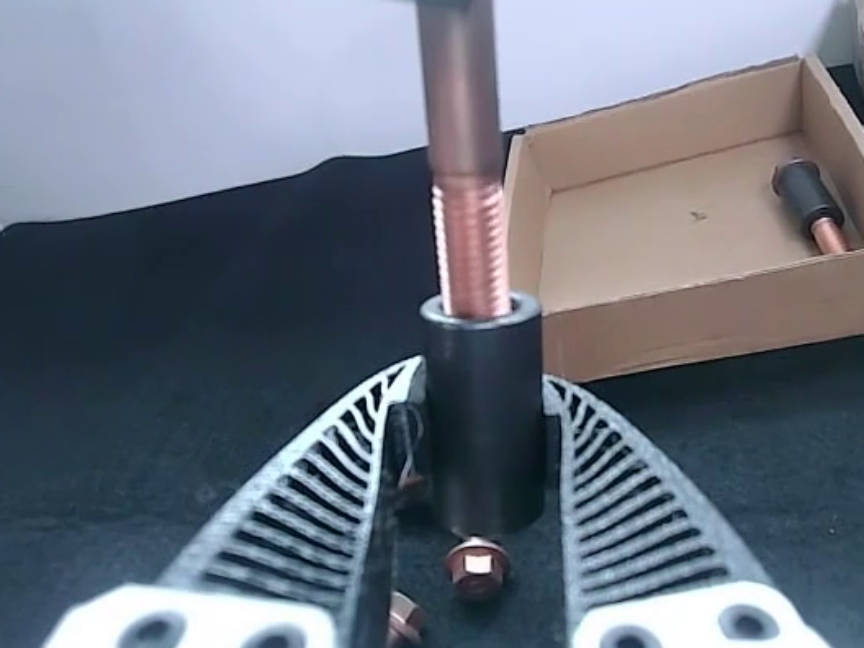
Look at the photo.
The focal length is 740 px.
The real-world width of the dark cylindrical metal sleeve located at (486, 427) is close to 2 centimetres.
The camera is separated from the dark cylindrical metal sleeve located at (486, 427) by 12 centimetres.
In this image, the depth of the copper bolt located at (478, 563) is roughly 23 centimetres.
